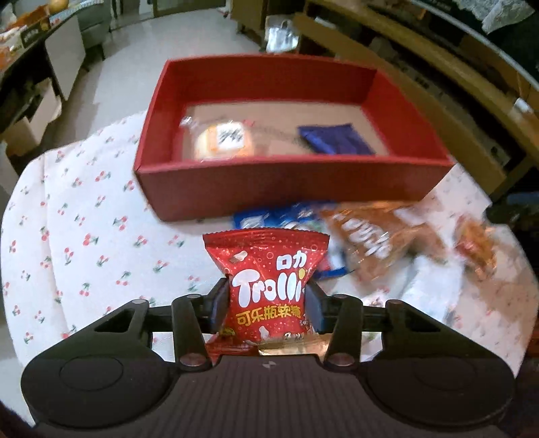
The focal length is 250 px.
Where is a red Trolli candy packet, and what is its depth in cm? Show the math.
Pixel: (268, 283)
Edges: (264, 227), (281, 338)
Size in the image = √((281 − 264)² + (338 − 227)²) = 112 px
True size ≈ 6.4 cm
Depth = focal length × true size / size in the image = 250 × 6.4 / 112 = 14.3 cm
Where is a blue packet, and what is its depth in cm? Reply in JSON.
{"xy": [337, 139], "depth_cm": 26.0}
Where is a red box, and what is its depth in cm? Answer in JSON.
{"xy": [293, 184], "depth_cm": 19.2}
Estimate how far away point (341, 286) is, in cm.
19.8
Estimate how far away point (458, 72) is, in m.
0.251
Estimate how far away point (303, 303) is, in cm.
12.9
